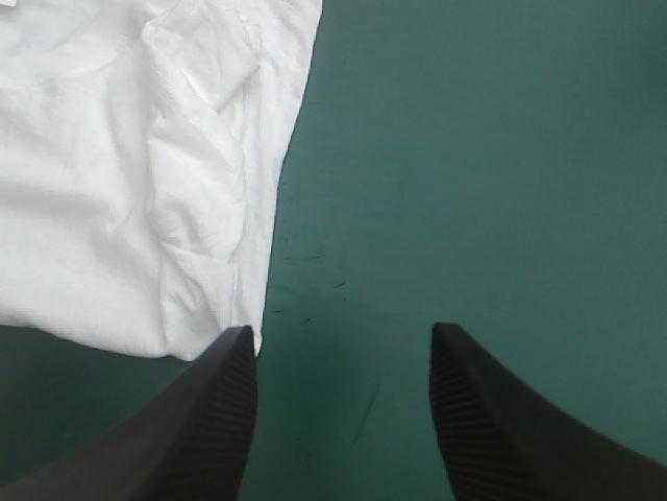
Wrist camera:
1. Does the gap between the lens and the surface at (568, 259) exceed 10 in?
Yes
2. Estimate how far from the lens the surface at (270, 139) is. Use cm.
34.6
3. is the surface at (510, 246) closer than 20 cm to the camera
No
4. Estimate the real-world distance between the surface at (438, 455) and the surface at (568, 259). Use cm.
15.3
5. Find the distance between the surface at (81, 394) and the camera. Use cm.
31.0
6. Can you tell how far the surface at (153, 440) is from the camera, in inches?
2.9
